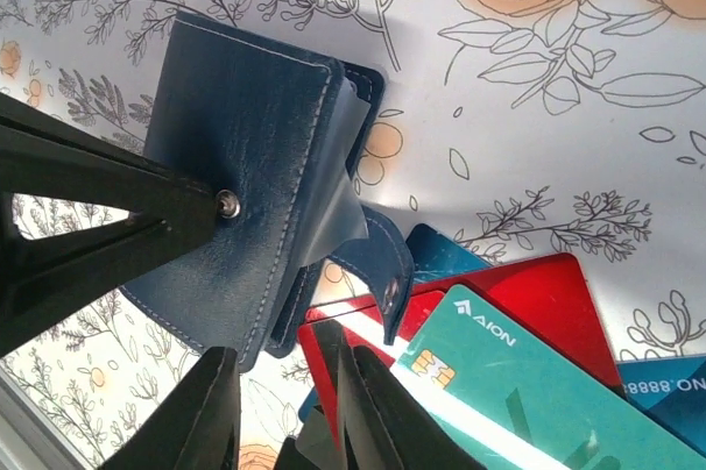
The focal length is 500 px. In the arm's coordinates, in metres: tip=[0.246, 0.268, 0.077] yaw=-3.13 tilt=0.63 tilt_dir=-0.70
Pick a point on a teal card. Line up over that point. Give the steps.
Teal card: pixel (517, 405)
Where the gripper would land: (401, 298)
Offset right in the picture ≈ 0.032 m
Offset up in the picture ≈ -0.027 m
Picture right, in the arm's axes = (cos(yaw), sin(yaw)) = (cos(-3.13), sin(-3.13)) = (-1.000, -0.012)
Picture up, in the arm's axes = (-sin(yaw), cos(yaw)) = (0.012, -1.000)
Move = offset right × picture right + offset up × picture up = 0.032 × (-1.000, -0.012) + (-0.027) × (0.012, -1.000) = (-0.032, 0.027) m
Target = tip + move = (0.246, 0.268) + (-0.032, 0.027) = (0.214, 0.295) m
Length of the move = √((-0.032)² + 0.027²) = 0.042 m
Lined up before the move (within 0.02 m)? 0.042 ≥ 0.02, so no
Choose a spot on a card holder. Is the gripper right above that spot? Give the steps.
Card holder: pixel (251, 88)
Where the gripper would land: (401, 298)
Offset right in the picture ≈ -0.039 m
Offset up in the picture ≈ 0.063 m
Picture right, in the arm's axes = (cos(yaw), sin(yaw)) = (cos(-3.13), sin(-3.13)) = (-1.000, -0.012)
Picture up, in the arm's axes = (-sin(yaw), cos(yaw)) = (0.012, -1.000)
Move = offset right × picture right + offset up × picture up = -0.039 × (-1.000, -0.012) + 0.063 × (0.012, -1.000) = (0.040, -0.063) m
Target = tip + move = (0.246, 0.268) + (0.040, -0.063) = (0.286, 0.205) m
Length of the move = √(0.040² + (-0.063)²) = 0.075 m
Lined up (within 0.02 m)? 0.075 ≥ 0.02, so no
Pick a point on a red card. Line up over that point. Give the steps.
Red card: pixel (535, 289)
Where the gripper would land: (401, 298)
Offset right in the picture ≈ 0.036 m
Offset up in the picture ≈ 0.006 m
Picture right, in the arm's axes = (cos(yaw), sin(yaw)) = (cos(-3.13), sin(-3.13)) = (-1.000, -0.012)
Picture up, in the arm's axes = (-sin(yaw), cos(yaw)) = (0.012, -1.000)
Move = offset right × picture right + offset up × picture up = 0.036 × (-1.000, -0.012) + 0.006 × (0.012, -1.000) = (-0.036, -0.006) m
Target = tip + move = (0.246, 0.268) + (-0.036, -0.006) = (0.210, 0.262) m
Length of the move = √((-0.036)² + (-0.006)²) = 0.036 m
Lined up before the move (within 0.02 m)? 0.036 ≥ 0.02, so no
